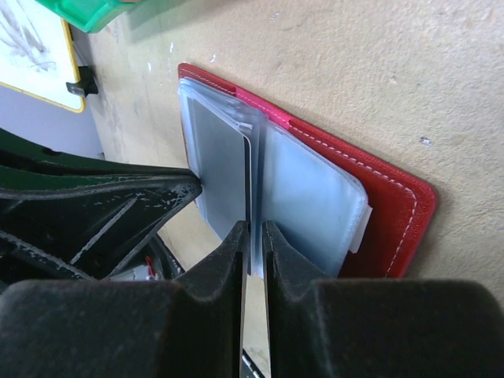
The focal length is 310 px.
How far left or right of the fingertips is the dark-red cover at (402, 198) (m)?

0.04 right

